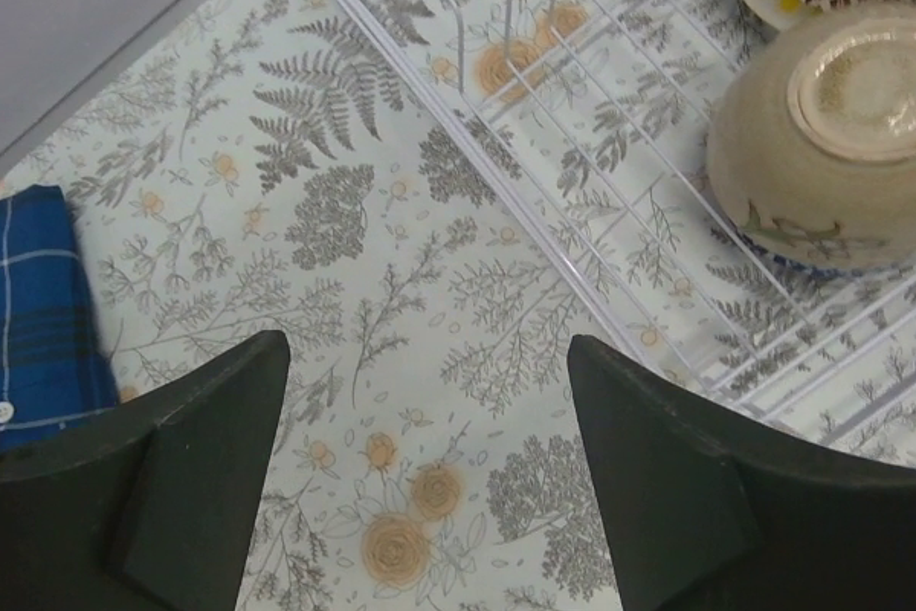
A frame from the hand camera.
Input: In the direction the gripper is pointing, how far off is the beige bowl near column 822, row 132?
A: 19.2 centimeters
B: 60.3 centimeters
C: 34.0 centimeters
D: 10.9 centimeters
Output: D: 10.9 centimeters
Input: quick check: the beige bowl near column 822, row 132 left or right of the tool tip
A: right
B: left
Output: A: right
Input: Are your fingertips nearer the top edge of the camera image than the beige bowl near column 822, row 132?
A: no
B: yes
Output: A: no
